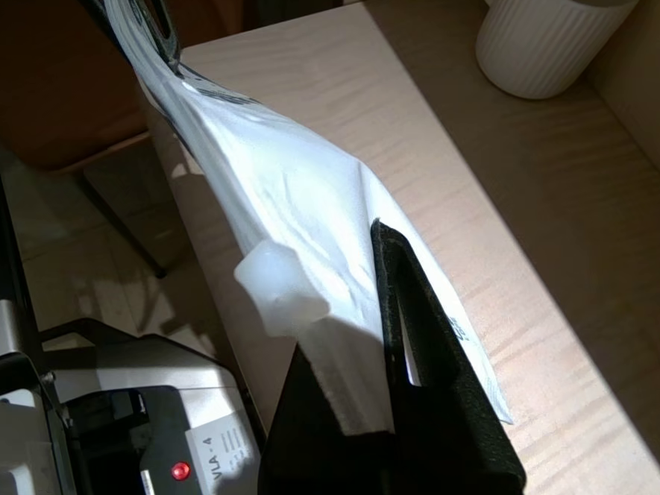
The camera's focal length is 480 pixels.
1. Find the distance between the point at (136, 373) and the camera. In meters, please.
0.777 m.
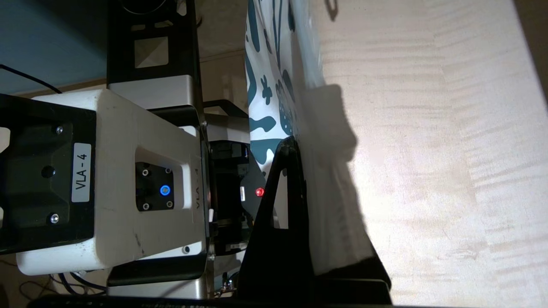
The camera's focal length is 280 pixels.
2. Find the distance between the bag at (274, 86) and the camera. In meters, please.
0.129 m.
